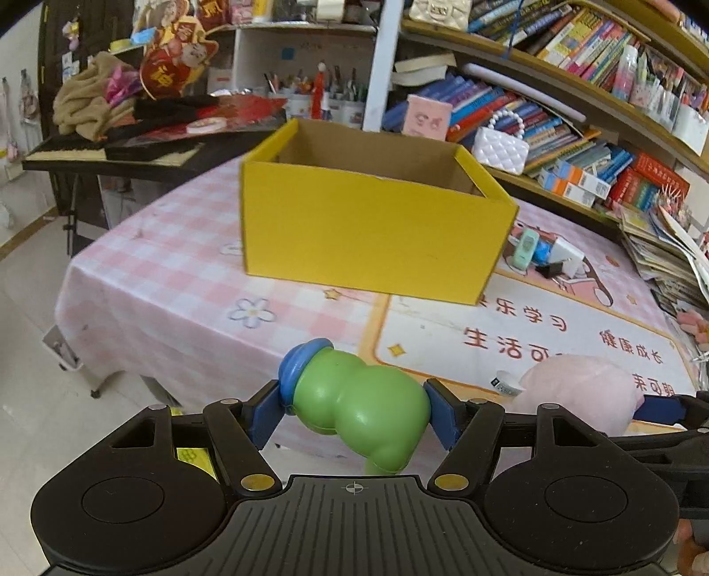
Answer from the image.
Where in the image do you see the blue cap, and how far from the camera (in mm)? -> (295, 365), 134mm
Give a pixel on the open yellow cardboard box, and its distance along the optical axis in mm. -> (372, 235), 279mm
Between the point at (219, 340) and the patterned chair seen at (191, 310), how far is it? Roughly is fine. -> I'd need a view that shows the patterned chair, and this one doesn't.
